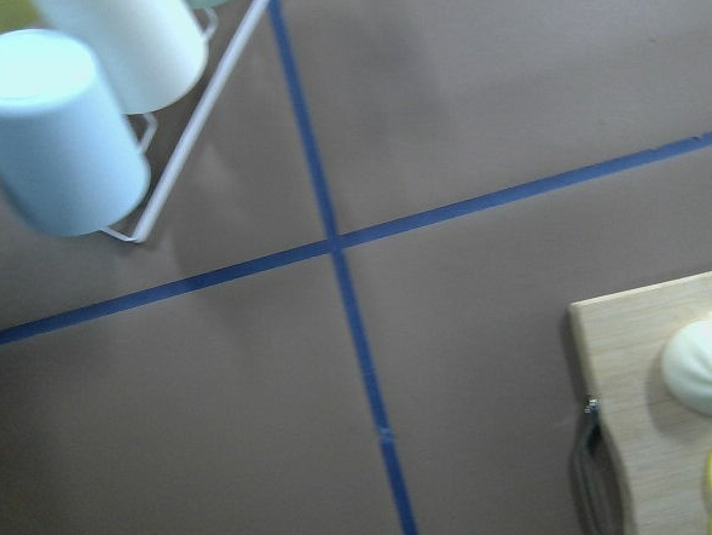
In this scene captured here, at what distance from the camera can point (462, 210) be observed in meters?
0.378

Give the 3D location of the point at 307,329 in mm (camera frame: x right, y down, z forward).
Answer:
(-32, 41, 374)

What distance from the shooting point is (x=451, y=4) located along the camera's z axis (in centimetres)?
38.9

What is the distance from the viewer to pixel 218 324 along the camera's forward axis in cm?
37.5

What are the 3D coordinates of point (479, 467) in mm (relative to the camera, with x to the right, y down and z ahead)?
(80, 130, 365)

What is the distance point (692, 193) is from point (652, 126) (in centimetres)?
5.3

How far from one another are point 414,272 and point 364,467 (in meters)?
0.131

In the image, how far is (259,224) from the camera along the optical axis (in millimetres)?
380

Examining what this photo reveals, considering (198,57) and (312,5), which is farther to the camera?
(312,5)

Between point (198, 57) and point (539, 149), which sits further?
point (539, 149)

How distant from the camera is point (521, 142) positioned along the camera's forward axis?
381mm

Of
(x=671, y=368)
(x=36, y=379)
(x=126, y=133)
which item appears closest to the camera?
(x=126, y=133)

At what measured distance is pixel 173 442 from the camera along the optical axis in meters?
0.370

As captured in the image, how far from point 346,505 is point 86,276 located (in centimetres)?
22.9

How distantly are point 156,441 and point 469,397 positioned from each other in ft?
0.678

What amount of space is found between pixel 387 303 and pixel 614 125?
0.647ft

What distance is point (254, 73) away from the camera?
1.272 ft

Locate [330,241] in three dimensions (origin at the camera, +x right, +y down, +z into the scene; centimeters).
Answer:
(-1.7, -1.8, 37.8)

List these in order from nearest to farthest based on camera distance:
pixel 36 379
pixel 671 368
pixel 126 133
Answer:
pixel 126 133 → pixel 671 368 → pixel 36 379

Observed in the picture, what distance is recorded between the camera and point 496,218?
0.377m

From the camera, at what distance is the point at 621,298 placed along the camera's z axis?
356 mm

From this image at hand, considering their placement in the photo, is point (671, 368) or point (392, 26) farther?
point (392, 26)

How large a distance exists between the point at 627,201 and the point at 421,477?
9.03 inches
